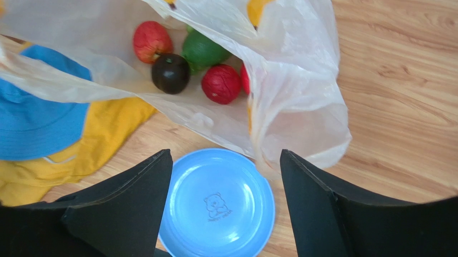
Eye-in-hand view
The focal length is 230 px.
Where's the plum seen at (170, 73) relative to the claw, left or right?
left
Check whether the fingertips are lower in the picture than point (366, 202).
No
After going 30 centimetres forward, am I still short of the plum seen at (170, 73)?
No
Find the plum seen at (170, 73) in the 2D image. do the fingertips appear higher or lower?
Lower
